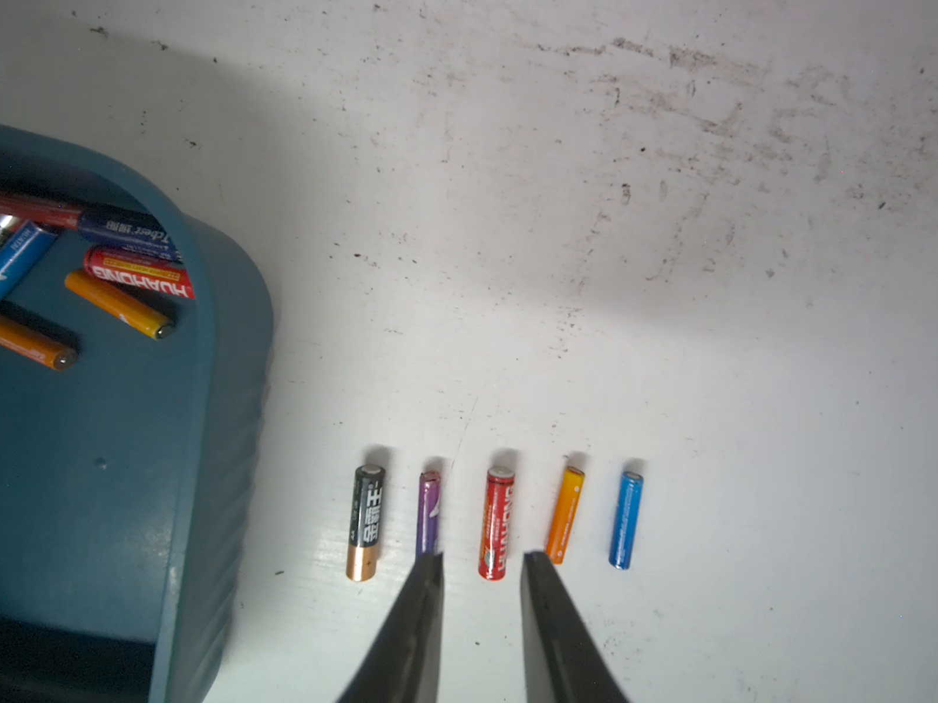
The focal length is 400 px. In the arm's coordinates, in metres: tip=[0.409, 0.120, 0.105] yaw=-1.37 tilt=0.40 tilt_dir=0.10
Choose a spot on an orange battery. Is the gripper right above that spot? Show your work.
Orange battery: at (98, 291)
Going straight down, the gripper lands at: (465, 448)
Offset right in the picture ≈ -0.158 m
Offset up in the picture ≈ 0.068 m
Picture right, in the arm's axes = (cos(yaw), sin(yaw)) = (cos(-1.37), sin(-1.37)) = (0.199, -0.980)
Picture up, in the arm's axes = (-sin(yaw), cos(yaw)) = (0.980, 0.199)
Move = offset right × picture right + offset up × picture up = -0.158 × (0.199, -0.980) + 0.068 × (0.980, 0.199) = (0.035, 0.168) m
Target = tip + move = (0.409, 0.120) + (0.035, 0.168) = (0.444, 0.288) m
Length of the move = √(0.035² + 0.168²) = 0.172 m
Lined up (within 0.02 m)? 0.172 ≥ 0.02, so no
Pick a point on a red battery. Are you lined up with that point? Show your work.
Red battery: at (500, 477)
Going straight down, the gripper lands at: (465, 448)
Offset right in the picture ≈ 0.016 m
Offset up in the picture ≈ -0.009 m
Picture right, in the arm's axes = (cos(yaw), sin(yaw)) = (cos(-1.37), sin(-1.37)) = (0.199, -0.980)
Picture up, in the arm's axes = (-sin(yaw), cos(yaw)) = (0.980, 0.199)
Move = offset right × picture right + offset up × picture up = 0.016 × (0.199, -0.980) + (-0.009) × (0.980, 0.199) = (-0.006, -0.017) m
Target = tip + move = (0.409, 0.120) + (-0.006, -0.017) = (0.403, 0.103) m
Length of the move = √((-0.006)² + (-0.017)²) = 0.018 m
Lined up (within 0.02 m)? 0.018 < 0.02, so yes
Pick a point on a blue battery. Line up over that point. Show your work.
Blue battery: at (630, 479)
Going straight down, the gripper lands at: (465, 448)
Offset right in the picture ≈ 0.079 m
Offset up in the picture ≈ -0.013 m
Picture right, in the arm's axes = (cos(yaw), sin(yaw)) = (cos(-1.37), sin(-1.37)) = (0.199, -0.980)
Picture up, in the arm's axes = (-sin(yaw), cos(yaw)) = (0.980, 0.199)
Move = offset right × picture right + offset up × picture up = 0.079 × (0.199, -0.980) + (-0.013) × (0.980, 0.199) = (0.003, -0.080) m
Target = tip + move = (0.409, 0.120) + (0.003, -0.080) = (0.412, 0.040) m
Length of the move = √(0.003² + (-0.080)²) = 0.080 m
Already lined up (within 0.02 m)? 0.080 ≥ 0.02, so no
